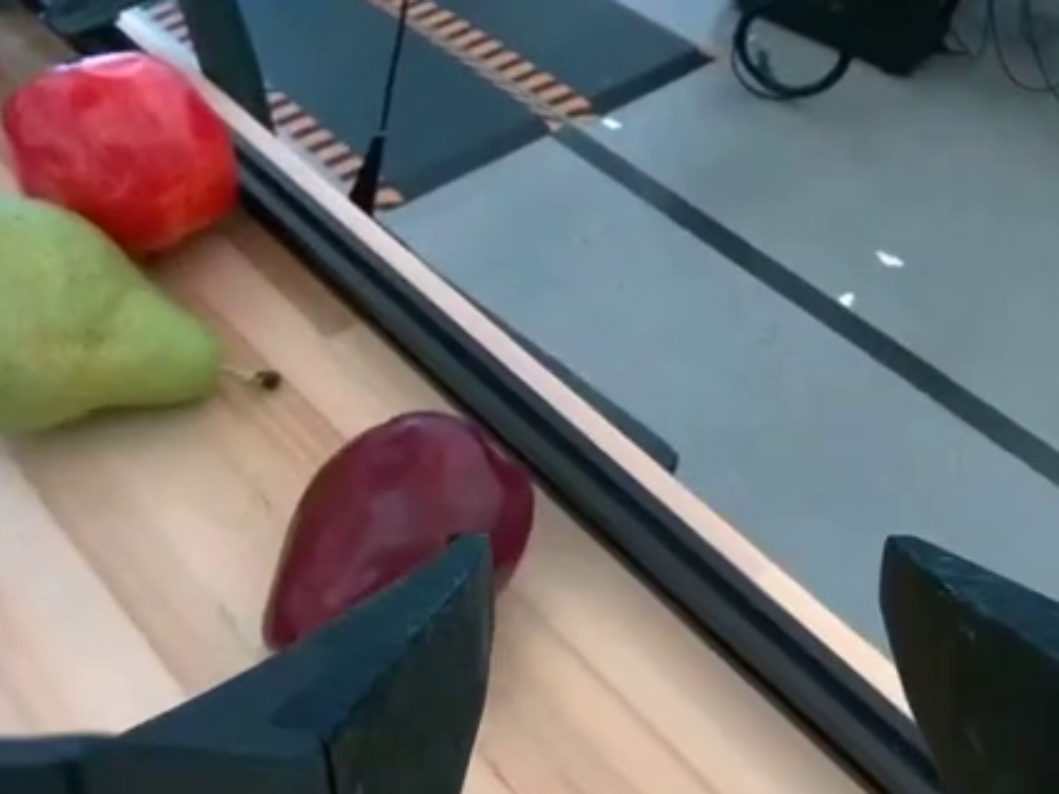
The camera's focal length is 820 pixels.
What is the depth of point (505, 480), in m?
0.240
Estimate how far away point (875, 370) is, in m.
1.487
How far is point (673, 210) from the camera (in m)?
1.698
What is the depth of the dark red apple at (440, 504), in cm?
23.0
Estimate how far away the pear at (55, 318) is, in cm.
27.5
